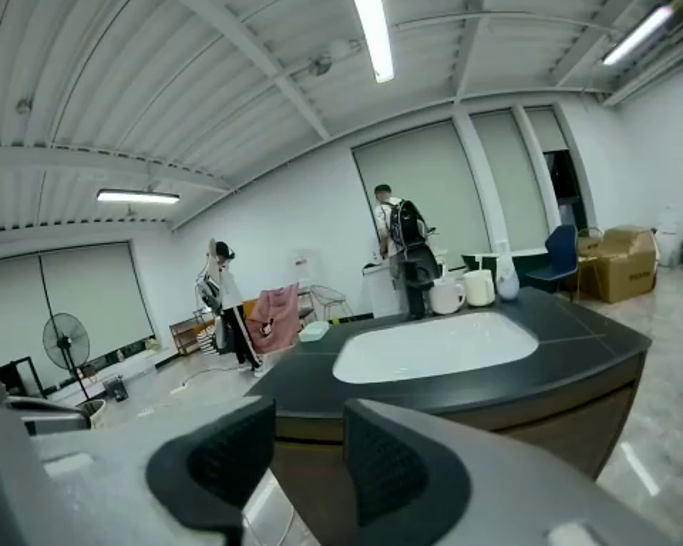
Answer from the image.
1. Find the depth of pixel (x=366, y=103). Give it in feet. Reply in plain English.
Approximately 8.4 ft.
2. Checking: how far is pixel (x=303, y=111) from my camera right now in feet? Reply in plain English.
Around 7.0 ft.
3. From the camera's point of view, how much farther is pixel (x=290, y=188) than pixel (x=271, y=323) in feet? Reply in plain English.
Something like 2.8 ft.
4. I need to know: is pixel (x=458, y=229) over 20 ft from the camera? True or false?
false
